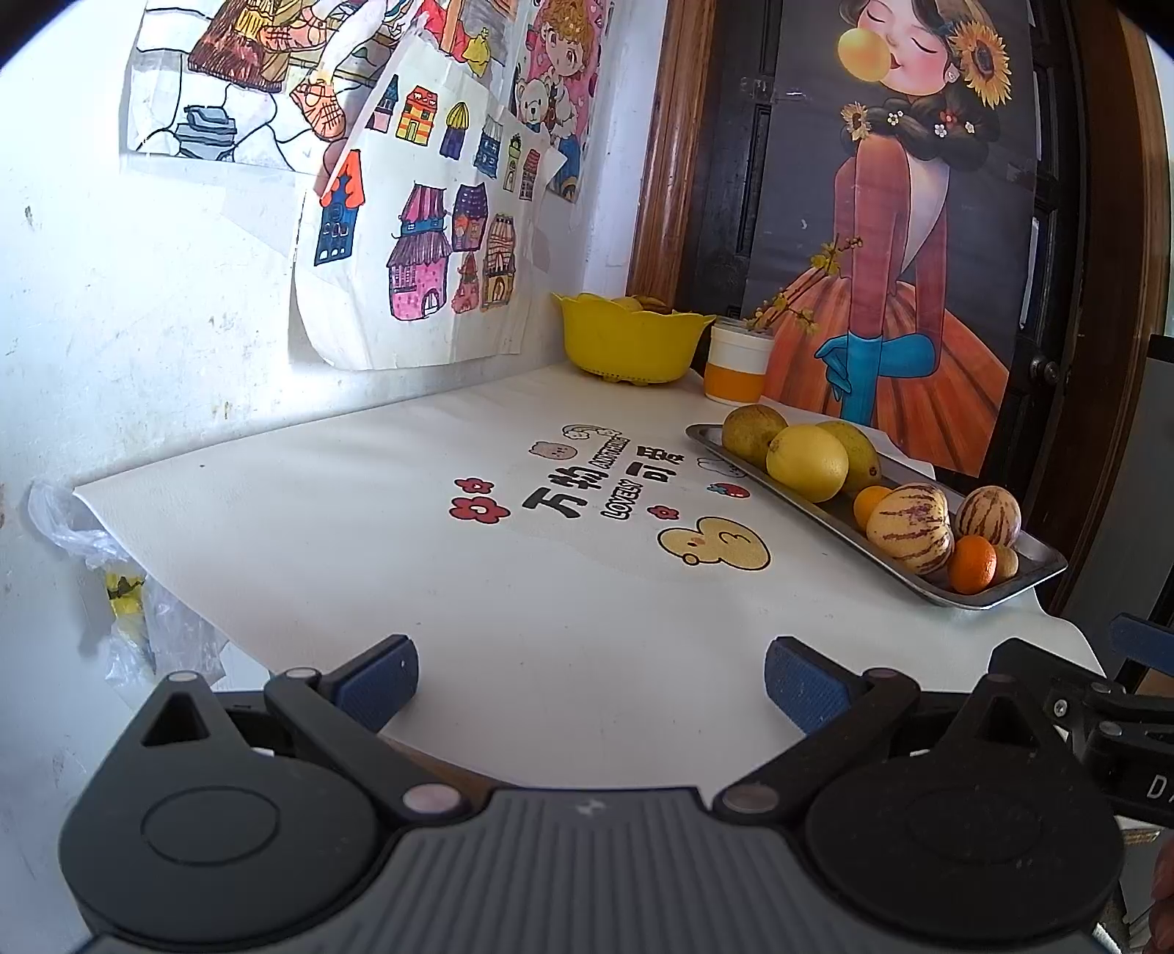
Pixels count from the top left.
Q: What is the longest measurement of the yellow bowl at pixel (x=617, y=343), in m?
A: ~0.164 meters
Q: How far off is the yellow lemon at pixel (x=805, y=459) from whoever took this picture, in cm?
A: ~33.6 centimeters
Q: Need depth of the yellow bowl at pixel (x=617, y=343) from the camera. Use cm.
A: ~61.8 centimeters
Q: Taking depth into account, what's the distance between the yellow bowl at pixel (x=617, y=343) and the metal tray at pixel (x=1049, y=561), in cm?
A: ~50.4 centimeters
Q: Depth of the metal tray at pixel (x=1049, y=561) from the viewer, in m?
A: ~0.287 meters
